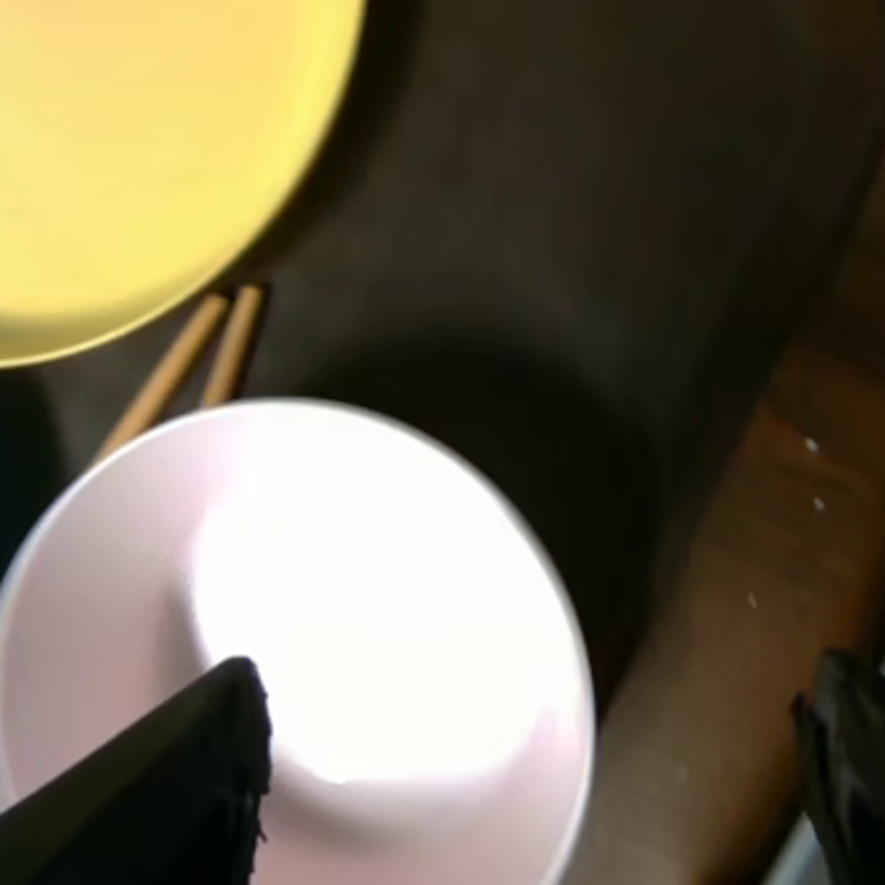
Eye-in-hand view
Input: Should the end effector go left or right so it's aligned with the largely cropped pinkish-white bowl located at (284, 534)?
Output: The lateral correction needed for the largely cropped pinkish-white bowl located at (284, 534) is to the left.
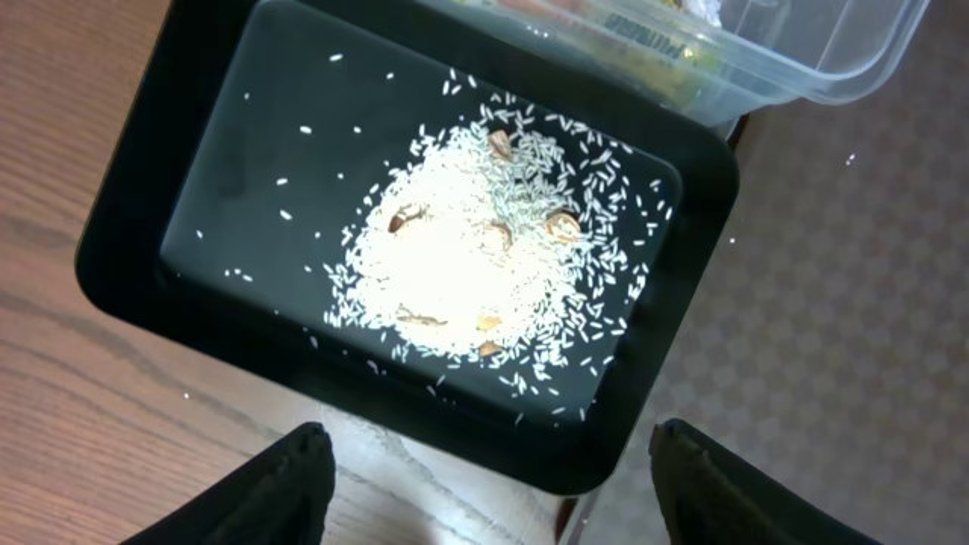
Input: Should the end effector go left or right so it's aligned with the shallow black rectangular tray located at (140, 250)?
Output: The lateral correction needed for the shallow black rectangular tray located at (140, 250) is to the left.
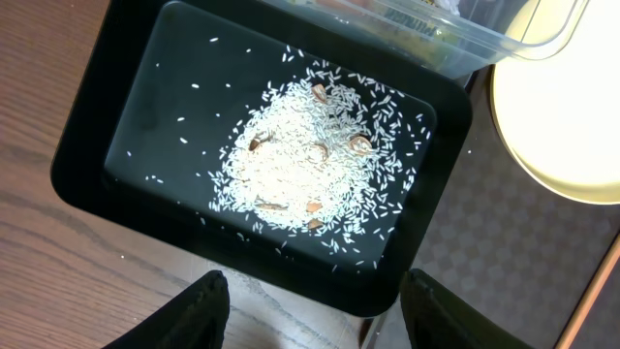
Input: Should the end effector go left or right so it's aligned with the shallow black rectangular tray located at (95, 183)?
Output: The lateral correction needed for the shallow black rectangular tray located at (95, 183) is to the left.
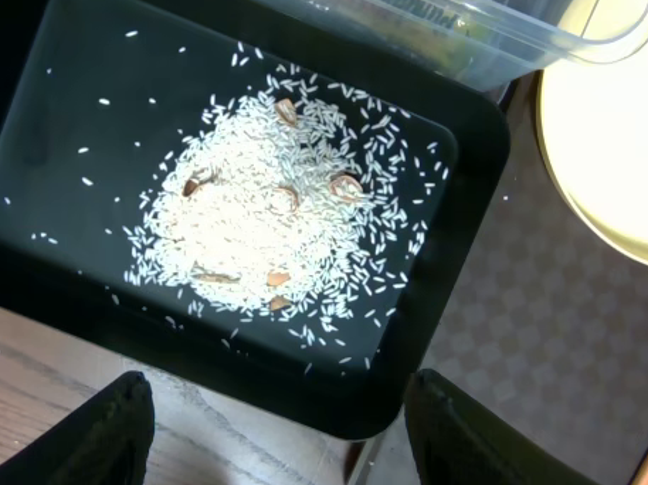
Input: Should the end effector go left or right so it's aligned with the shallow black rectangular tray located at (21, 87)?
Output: The lateral correction needed for the shallow black rectangular tray located at (21, 87) is to the left.
